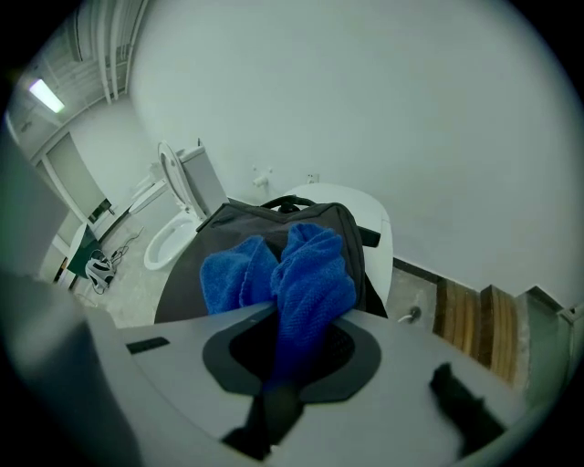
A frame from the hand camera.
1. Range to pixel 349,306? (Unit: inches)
Close to 3.3 in.
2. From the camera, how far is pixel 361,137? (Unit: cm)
Around 42.7 cm.
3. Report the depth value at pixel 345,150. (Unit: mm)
About 497 mm from the camera.
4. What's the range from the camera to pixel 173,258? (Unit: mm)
519 mm.
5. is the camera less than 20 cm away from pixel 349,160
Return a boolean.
false
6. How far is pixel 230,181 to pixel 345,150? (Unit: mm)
Approximately 988 mm.
